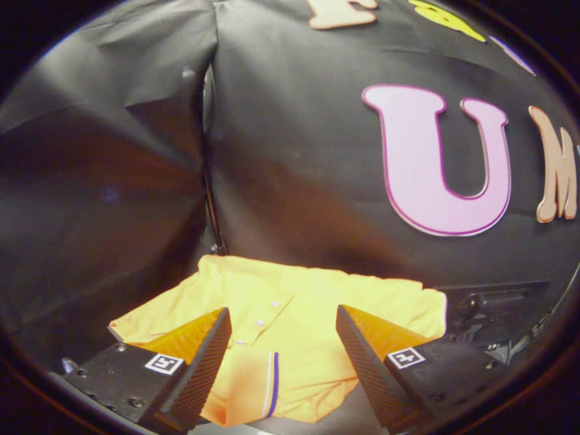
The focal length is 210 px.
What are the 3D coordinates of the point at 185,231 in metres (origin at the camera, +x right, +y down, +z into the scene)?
(-0.216, 0.032, 0.402)

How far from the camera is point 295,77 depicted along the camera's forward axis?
277 mm

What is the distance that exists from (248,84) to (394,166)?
297 millimetres

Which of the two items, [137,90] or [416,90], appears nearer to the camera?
[416,90]

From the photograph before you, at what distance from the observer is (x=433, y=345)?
0.198 feet

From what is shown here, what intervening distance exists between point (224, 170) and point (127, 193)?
0.194 metres

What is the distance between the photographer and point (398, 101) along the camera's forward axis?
235 mm

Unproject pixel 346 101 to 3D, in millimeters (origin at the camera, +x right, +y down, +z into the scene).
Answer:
(85, -199, 266)

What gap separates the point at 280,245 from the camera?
400 millimetres

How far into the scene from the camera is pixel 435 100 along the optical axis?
0.208m

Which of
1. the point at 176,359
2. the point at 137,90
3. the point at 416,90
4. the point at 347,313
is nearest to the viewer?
the point at 176,359

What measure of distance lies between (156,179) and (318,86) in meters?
0.332

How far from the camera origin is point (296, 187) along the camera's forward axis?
0.347 meters

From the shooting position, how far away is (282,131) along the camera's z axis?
0.322 meters

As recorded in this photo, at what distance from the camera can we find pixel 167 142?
1.091 ft

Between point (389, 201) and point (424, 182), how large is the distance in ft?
0.210

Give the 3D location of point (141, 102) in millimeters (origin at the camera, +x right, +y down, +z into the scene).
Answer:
(-278, -253, 270)

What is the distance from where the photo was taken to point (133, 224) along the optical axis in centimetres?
29.9

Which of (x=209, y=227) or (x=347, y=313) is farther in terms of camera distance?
(x=209, y=227)

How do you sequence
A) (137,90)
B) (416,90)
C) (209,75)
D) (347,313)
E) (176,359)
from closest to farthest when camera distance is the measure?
(176,359) < (347,313) < (416,90) < (137,90) < (209,75)

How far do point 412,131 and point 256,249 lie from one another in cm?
37.1

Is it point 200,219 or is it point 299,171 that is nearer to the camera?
point 299,171

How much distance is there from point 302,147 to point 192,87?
10.73 inches
